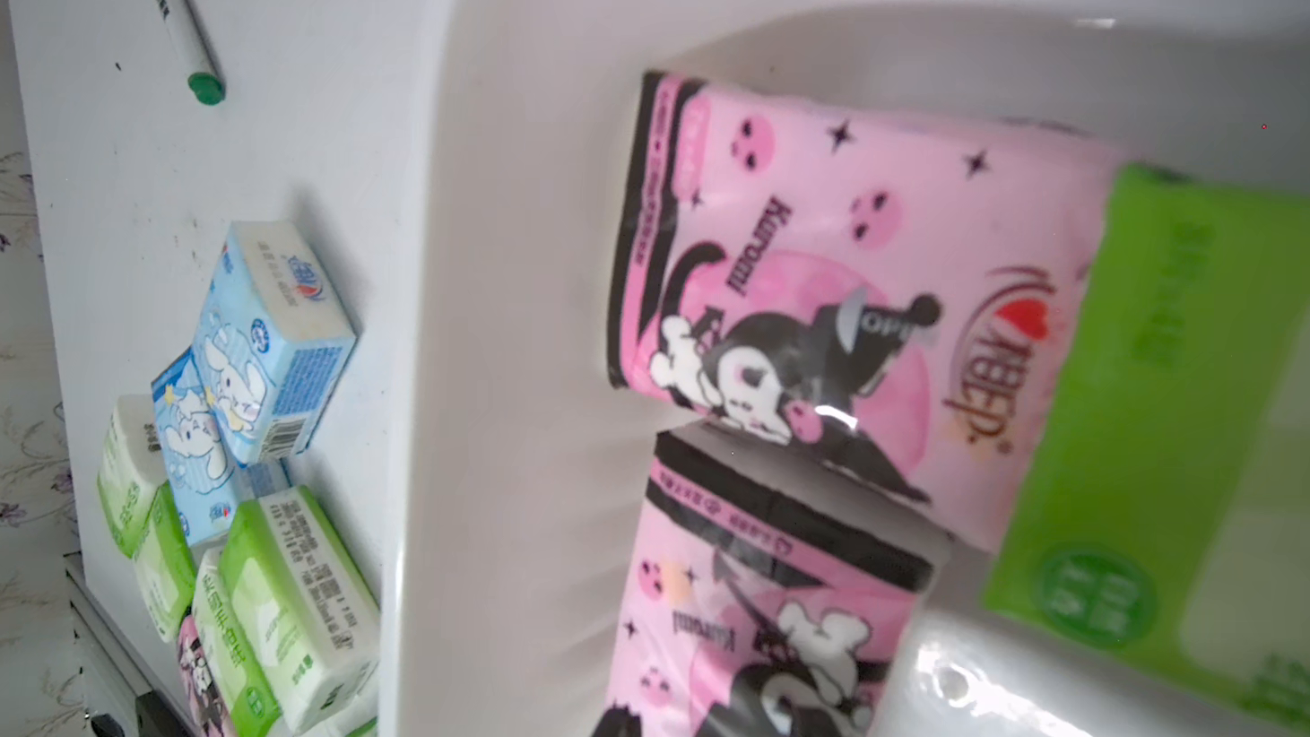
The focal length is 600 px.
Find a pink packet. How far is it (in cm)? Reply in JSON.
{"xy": [850, 261], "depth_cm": 8.3}
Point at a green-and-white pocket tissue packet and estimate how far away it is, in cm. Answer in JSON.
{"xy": [288, 571], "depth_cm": 22.8}
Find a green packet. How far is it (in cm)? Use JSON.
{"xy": [1286, 511], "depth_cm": 6.1}
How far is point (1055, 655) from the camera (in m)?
0.11
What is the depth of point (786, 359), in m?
0.09
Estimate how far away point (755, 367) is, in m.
0.09
